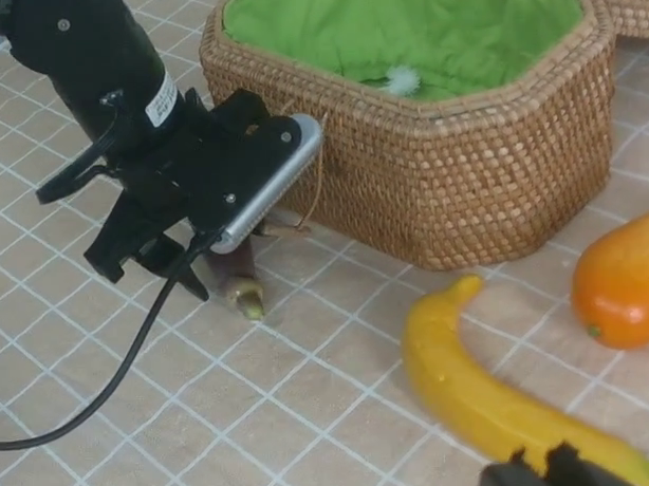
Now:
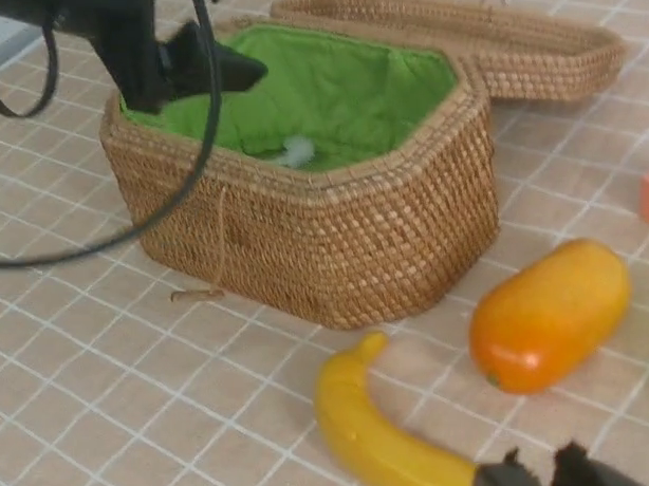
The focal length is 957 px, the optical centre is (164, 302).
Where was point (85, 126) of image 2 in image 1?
[179, 45]
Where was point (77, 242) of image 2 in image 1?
hidden
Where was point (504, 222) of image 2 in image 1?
[615, 170]
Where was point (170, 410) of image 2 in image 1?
[251, 339]
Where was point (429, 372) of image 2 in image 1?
[524, 320]
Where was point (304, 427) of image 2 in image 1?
[389, 366]
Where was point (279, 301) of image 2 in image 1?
[370, 237]
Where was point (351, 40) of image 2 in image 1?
out of view
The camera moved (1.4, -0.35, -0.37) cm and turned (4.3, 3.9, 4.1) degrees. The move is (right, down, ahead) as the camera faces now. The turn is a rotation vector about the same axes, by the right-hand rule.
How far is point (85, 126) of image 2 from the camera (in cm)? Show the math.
In image 1: (179, 45)
Lens distortion: small
Corrected for the turn = (179, 45) rotated by (-4.3, -3.9, -4.1) degrees = (99, 122)
Disparity in x = 99 - 85 = 14 px
Pixels from centre = 99 - 164 = -65 px
Depth = (focal length * move right - pixels from centre * move ahead) / disparity = (957 * 1.4 - (-65) * (-0.37)) / 14 = (1339.8 - 24.05) / 14 = 1315.75 / 14 = 94.0 cm
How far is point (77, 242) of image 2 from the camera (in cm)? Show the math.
In image 1: hidden, so can't triangulate
Depth ≈ 81.9 cm
